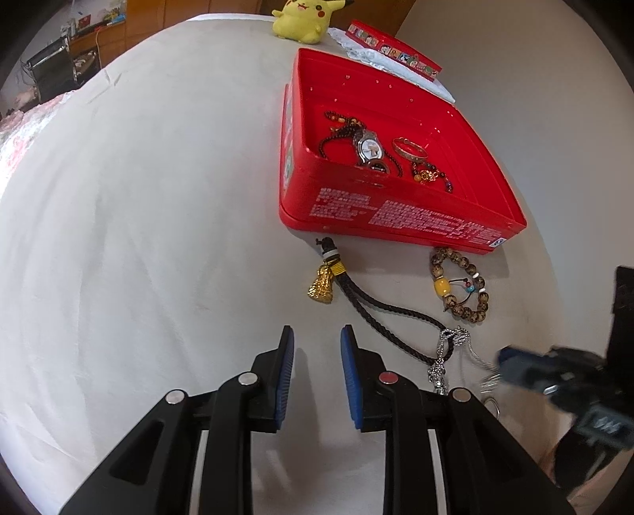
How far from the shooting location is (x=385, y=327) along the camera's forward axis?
163 millimetres

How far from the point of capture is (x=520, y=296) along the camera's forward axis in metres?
0.240

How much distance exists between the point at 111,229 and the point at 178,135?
10.9cm

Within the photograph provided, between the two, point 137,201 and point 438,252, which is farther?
point 438,252

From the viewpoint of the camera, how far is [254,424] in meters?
0.064

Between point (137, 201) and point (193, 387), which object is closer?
point (193, 387)

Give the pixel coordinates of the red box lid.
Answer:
(392, 49)

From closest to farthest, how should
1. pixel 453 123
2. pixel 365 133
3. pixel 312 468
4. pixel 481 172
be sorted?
pixel 312 468 < pixel 365 133 < pixel 481 172 < pixel 453 123

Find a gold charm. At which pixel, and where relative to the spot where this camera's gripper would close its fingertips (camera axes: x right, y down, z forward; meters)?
(322, 287), offset (0.003, -0.023, 0.027)

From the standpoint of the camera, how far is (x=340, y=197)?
0.142 m

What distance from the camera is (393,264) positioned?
0.188 m

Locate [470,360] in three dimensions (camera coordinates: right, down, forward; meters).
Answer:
(0.137, 0.081, 0.175)

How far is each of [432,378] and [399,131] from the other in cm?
30.9

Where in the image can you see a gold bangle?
[410,147]

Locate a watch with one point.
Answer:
(368, 148)

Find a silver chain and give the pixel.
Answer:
(436, 373)

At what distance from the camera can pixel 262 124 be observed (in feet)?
0.684

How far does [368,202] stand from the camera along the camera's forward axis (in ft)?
0.485

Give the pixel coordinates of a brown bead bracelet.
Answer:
[461,283]

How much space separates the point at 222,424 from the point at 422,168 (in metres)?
0.308

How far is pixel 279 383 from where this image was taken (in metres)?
0.079

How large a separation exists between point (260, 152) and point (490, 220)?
210 mm

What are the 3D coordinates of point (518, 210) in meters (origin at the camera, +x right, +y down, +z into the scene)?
(0.223, -0.065, 0.195)
